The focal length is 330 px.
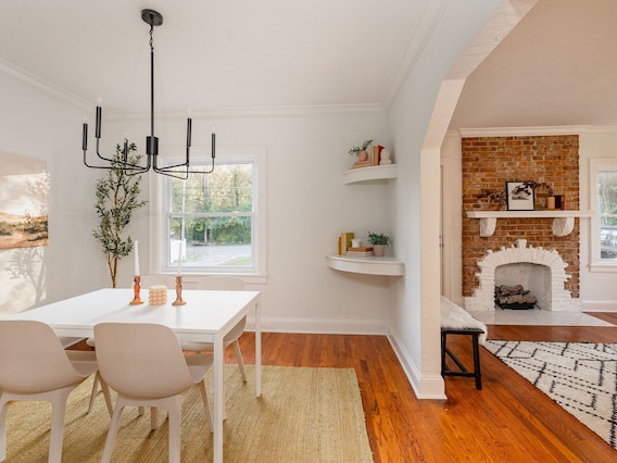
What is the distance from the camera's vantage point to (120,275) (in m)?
3.82

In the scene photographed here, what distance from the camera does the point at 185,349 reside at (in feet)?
7.04

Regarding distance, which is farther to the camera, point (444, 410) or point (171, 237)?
point (171, 237)

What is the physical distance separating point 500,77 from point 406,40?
112 cm

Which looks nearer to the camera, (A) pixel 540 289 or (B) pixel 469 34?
(B) pixel 469 34

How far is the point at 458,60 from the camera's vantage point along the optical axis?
1.68 metres

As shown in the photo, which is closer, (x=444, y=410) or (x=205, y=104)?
(x=444, y=410)

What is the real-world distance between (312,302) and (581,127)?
415cm

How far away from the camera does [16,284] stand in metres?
2.76

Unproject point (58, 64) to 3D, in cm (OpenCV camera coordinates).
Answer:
(-205, -136, 266)

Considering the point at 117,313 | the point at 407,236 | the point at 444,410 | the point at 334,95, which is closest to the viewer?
the point at 117,313

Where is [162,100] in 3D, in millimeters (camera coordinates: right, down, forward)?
(-1533, -1373, 3425)

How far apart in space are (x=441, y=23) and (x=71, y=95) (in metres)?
3.41

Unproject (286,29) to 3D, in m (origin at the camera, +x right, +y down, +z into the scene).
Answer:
(-0.15, -1.34, 2.19)

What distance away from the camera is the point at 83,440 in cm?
185

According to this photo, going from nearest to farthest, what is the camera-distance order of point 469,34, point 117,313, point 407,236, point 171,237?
point 469,34
point 117,313
point 407,236
point 171,237

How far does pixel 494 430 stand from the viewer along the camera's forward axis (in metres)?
1.98

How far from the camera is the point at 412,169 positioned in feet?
8.49

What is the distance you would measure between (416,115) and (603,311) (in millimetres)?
4249

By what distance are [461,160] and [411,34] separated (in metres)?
2.62

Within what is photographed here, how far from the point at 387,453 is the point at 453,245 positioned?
10.8 feet

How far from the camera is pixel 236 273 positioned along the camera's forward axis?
3.80 meters

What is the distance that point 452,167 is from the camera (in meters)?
4.46
